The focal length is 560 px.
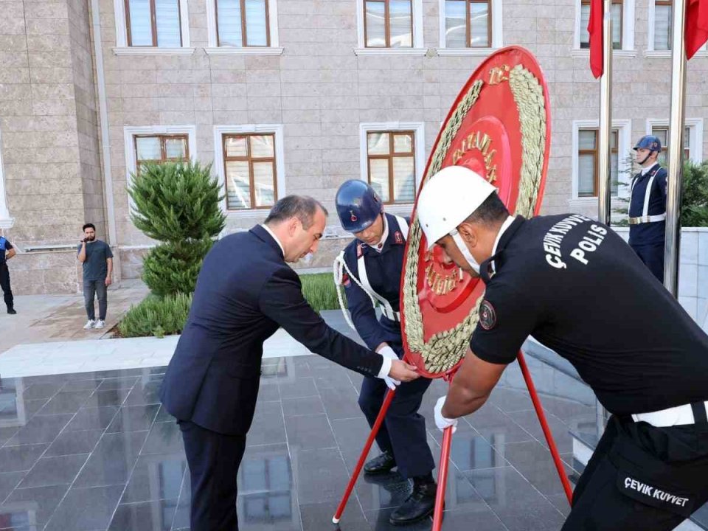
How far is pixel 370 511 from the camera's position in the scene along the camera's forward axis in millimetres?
3384

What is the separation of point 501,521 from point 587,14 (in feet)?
53.9

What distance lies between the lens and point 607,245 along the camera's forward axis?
1611mm

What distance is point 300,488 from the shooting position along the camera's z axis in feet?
12.1

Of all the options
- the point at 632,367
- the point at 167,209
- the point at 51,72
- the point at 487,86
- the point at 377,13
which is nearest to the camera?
the point at 632,367

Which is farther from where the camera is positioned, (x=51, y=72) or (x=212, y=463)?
(x=51, y=72)

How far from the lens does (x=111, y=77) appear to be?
48.7ft

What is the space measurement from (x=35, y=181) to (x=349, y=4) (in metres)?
9.30

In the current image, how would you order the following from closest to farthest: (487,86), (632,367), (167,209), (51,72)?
1. (632,367)
2. (487,86)
3. (167,209)
4. (51,72)

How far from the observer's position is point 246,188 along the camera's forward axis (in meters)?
15.7

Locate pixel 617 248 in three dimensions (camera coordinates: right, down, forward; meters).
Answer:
(0.77, -0.05, 1.63)

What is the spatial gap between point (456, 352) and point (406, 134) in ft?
47.6

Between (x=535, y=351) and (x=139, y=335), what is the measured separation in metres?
5.96

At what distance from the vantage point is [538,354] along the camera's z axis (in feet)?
21.3

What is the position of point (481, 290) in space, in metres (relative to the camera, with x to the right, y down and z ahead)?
(0.48, 0.10, 2.11)

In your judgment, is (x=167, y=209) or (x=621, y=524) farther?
(x=167, y=209)

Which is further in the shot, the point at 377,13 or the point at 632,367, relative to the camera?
the point at 377,13

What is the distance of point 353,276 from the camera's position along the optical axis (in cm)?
328

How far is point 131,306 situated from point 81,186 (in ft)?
18.3

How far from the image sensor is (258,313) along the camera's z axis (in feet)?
8.13

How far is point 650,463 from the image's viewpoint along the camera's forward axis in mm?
1665

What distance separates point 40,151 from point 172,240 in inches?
237

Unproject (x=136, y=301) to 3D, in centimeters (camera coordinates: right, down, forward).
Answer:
(-475, 78, 1229)
